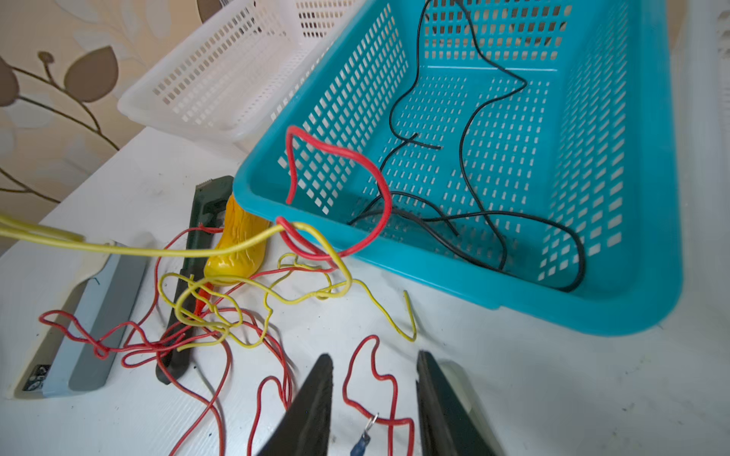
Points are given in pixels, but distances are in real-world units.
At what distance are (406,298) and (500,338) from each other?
7.6 cm

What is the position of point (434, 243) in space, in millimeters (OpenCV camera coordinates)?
(57, 20, 242)

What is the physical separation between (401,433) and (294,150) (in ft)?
0.705

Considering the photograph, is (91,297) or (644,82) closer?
(644,82)

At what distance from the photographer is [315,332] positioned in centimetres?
23.1

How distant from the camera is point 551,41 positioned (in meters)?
0.293

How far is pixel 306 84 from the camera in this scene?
24.0 centimetres

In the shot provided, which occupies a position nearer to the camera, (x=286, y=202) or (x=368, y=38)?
(x=286, y=202)

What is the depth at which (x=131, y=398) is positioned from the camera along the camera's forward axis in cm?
24.2

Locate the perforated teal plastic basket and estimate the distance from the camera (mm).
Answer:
(474,292), 121 mm

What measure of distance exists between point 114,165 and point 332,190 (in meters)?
0.472

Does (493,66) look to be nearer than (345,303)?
No

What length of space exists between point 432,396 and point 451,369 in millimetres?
140

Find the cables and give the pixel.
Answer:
(221, 315)

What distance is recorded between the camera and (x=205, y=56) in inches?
15.46

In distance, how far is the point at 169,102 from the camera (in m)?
0.367

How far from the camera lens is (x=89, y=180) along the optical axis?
0.457 meters

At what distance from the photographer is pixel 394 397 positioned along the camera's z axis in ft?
0.625

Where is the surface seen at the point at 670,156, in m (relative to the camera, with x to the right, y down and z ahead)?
(0.144, -0.029, 0.124)
